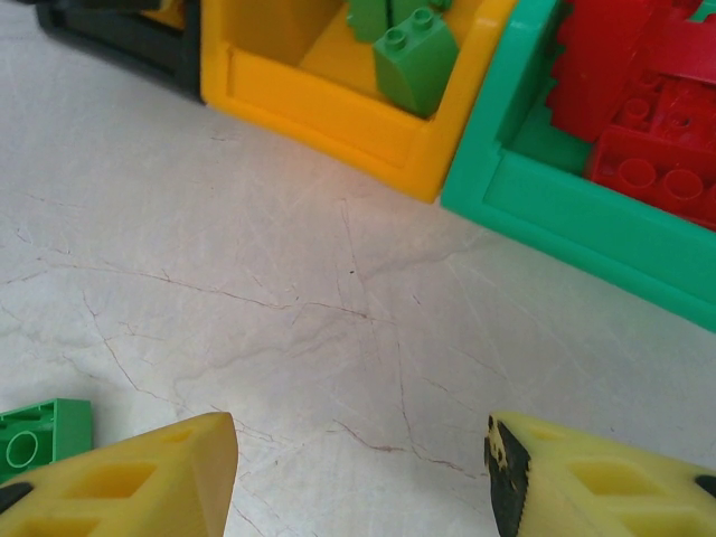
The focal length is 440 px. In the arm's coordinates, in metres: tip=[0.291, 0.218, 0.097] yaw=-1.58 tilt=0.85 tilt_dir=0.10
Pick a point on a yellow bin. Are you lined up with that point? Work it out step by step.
Yellow bin: pixel (336, 112)
Where the gripper would land if it went straight down: (385, 441)
Offset right in the image ≈ -0.012 m
Offset up in the image ≈ 0.116 m
Image right, in the arm's axes = (cos(yaw), sin(yaw)) = (cos(-1.58), sin(-1.58)) = (-0.009, -1.000)
Image up, in the arm's axes = (-sin(yaw), cos(yaw)) = (1.000, -0.009)
Move = offset right × image right + offset up × image up = -0.012 × (-0.009, -1.000) + 0.116 × (1.000, -0.009) = (0.116, 0.011) m
New position = tip + move = (0.291, 0.218) + (0.116, 0.011) = (0.407, 0.229) m
Length of the move = √(0.116² + 0.011²) = 0.117 m
Lined up (within 0.02 m)? 0.117 ≥ 0.02, so no
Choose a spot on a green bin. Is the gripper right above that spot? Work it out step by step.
Green bin: pixel (582, 213)
Where the gripper would land if it went straight down: (385, 441)
Offset right in the image ≈ 0.069 m
Offset up in the image ≈ 0.068 m
Image right, in the arm's axes = (cos(yaw), sin(yaw)) = (cos(-1.58), sin(-1.58)) = (-0.009, -1.000)
Image up, in the arm's axes = (-sin(yaw), cos(yaw)) = (1.000, -0.009)
Move = offset right × image right + offset up × image up = 0.069 × (-0.009, -1.000) + 0.068 × (1.000, -0.009) = (0.067, -0.070) m
New position = tip + move = (0.291, 0.218) + (0.067, -0.070) = (0.358, 0.148) m
Length of the move = √(0.067² + (-0.070)²) = 0.097 m
Lined up (within 0.02 m)? 0.097 ≥ 0.02, so no
